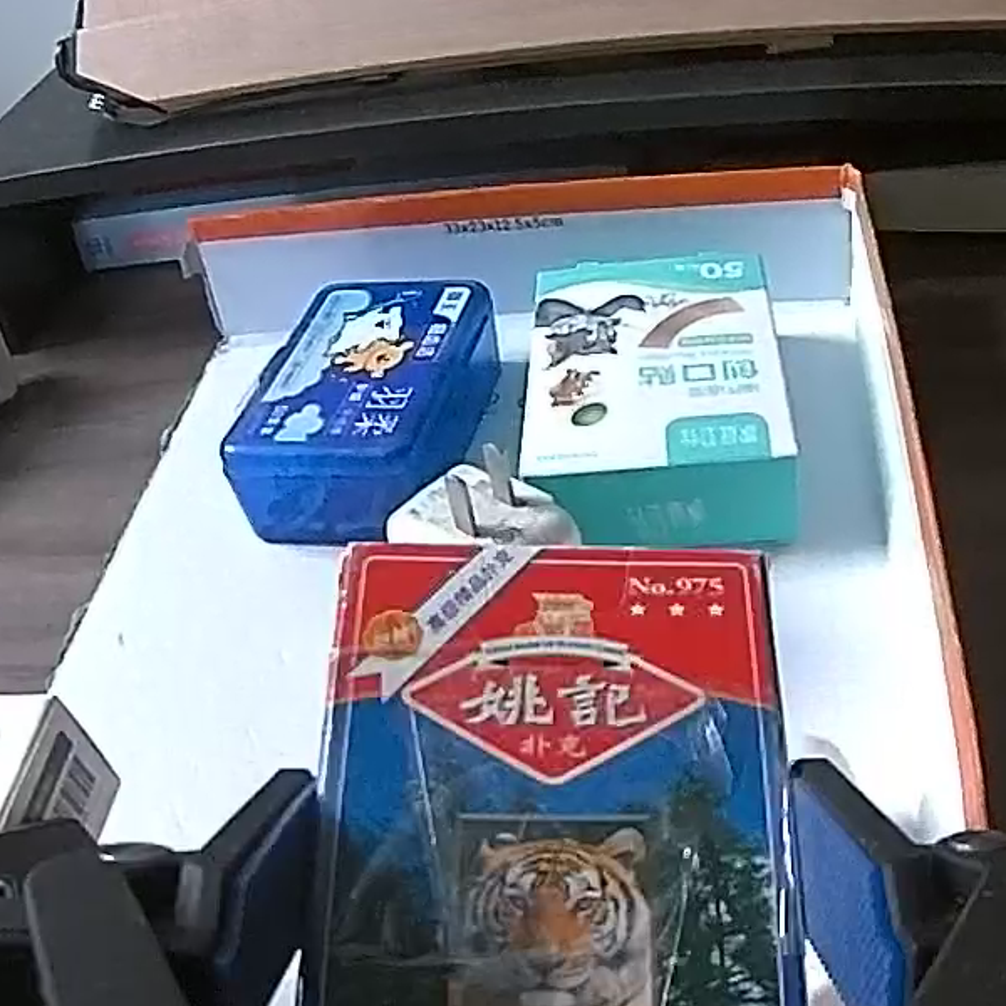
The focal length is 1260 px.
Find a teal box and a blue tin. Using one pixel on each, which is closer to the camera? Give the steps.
Teal box: pixel (663, 431), depth ≈ 31.6 cm
Blue tin: pixel (383, 379), depth ≈ 34.9 cm
Compare the depths: 31.6 < 34.9
Answer: teal box
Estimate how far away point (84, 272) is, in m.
0.508
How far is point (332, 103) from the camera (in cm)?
41.2
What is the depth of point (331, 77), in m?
0.411
